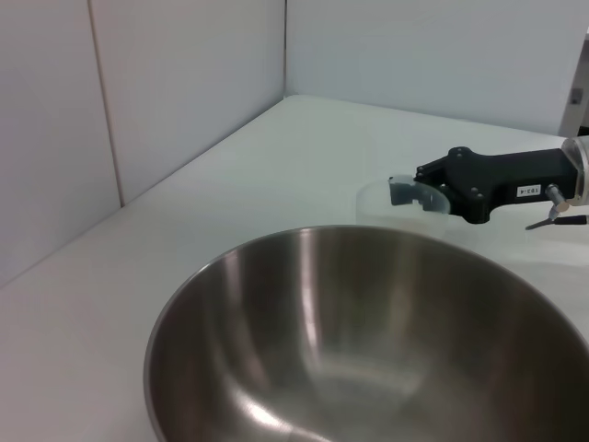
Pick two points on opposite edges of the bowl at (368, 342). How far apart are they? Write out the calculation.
Physical size ≈ 21.8 cm
Opposite edges: (152, 333), (578, 333)
Apparent size = 578 − 152 = 426 px
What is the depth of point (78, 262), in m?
0.48
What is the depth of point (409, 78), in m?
0.78
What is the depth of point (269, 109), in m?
0.82
